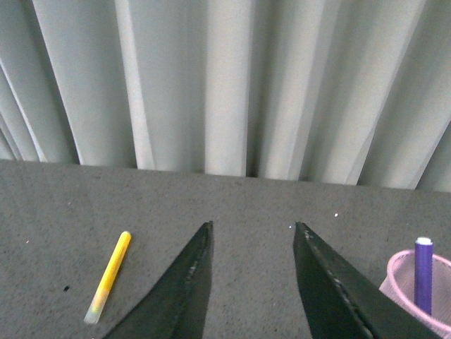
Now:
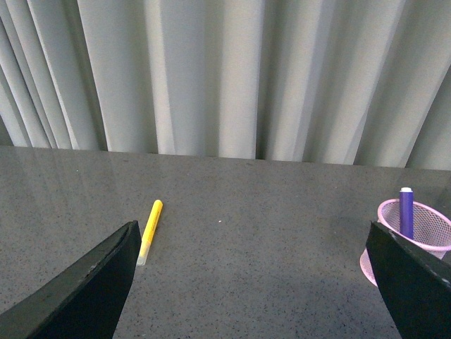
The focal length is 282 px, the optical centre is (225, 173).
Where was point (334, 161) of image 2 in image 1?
[335, 180]
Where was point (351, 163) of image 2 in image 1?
[354, 183]
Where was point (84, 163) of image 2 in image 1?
[50, 179]
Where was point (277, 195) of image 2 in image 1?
[268, 225]
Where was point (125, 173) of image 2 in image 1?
[95, 193]
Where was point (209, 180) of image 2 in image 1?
[190, 203]
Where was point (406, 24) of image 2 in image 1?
[425, 24]
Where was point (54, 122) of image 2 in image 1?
[16, 132]
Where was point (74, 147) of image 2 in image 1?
[41, 160]
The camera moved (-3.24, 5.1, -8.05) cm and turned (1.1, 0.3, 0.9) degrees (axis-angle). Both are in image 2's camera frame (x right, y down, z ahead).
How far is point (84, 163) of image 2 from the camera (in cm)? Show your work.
Same point in image 1: (50, 179)
Lens distortion: small
With the camera's turn undone = (50, 179) rotated by (-1.1, -0.3, -0.9) degrees = (48, 187)
Shift in x = 48 - 84 = -36 px
Pixels from centre = 48 - 225 = -177 px
Depth = (focal length * move right - pixels from centre * move ahead) / shift = (282 * (-3.24) - (-177) * (-8.05)) / (-36) = (-913.68 - 1424.85) / (-36) = -2338.53 / (-36) = 65.0 cm
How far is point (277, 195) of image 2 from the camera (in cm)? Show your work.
Same point in image 1: (268, 225)
Lens distortion: small
With the camera's turn undone = (268, 225) rotated by (-1.1, -0.3, -0.9) degrees = (268, 230)
Shift in y = 230 - 195 = 35 px
Pixels from centre = 230 - 173 = 57 px
Depth = (focal length * move down - pixels from centre * move ahead) / shift = (282 * 5.1 - 57 * (-8.05)) / 35 = (1438.2 - (-458.85)) / 35 = 1897.05 / 35 = 54.2 cm
